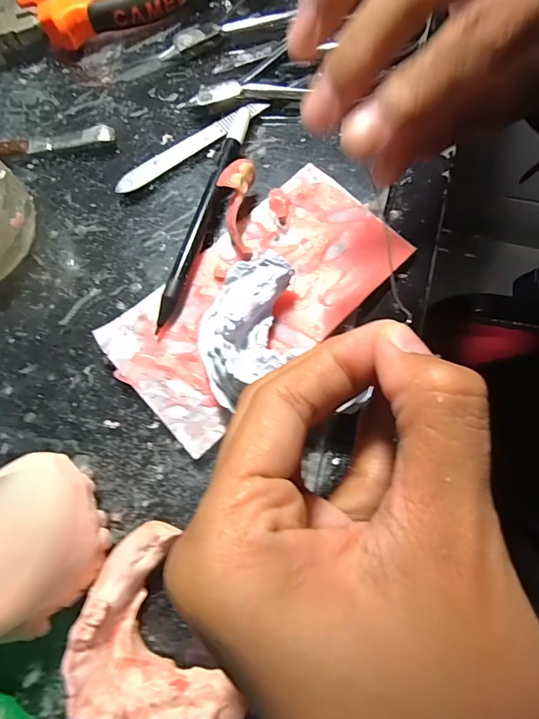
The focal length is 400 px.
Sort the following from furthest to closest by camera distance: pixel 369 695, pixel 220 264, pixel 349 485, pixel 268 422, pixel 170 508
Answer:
pixel 220 264
pixel 170 508
pixel 349 485
pixel 268 422
pixel 369 695

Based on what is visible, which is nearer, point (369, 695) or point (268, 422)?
point (369, 695)

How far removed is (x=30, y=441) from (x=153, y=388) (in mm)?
61

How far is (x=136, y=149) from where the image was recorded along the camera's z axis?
0.746ft

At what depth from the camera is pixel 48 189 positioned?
8.79 inches

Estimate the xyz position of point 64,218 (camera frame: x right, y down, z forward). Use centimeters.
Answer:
(-11.3, -7.9, 21.7)

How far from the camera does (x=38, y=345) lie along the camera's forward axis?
19.9cm

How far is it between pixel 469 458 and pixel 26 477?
15.7 centimetres

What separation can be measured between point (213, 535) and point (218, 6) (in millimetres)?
327

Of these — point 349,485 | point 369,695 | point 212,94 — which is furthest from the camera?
point 212,94

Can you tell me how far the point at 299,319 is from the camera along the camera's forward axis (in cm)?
18.8

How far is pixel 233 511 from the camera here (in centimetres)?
8.1

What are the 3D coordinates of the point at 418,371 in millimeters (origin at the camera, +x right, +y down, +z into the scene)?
(33, 2, 88)

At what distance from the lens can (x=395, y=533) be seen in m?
0.08

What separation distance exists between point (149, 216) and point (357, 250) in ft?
0.37

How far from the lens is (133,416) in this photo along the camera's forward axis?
0.621ft

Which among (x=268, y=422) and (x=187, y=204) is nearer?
(x=268, y=422)

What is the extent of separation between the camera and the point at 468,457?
0.272ft

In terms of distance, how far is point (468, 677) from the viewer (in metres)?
0.07

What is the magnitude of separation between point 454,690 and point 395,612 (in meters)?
0.01

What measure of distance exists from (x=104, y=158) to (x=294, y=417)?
0.21 metres

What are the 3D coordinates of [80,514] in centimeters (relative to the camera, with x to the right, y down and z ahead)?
(-7.1, 5.7, 15.7)

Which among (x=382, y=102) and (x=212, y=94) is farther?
(x=212, y=94)
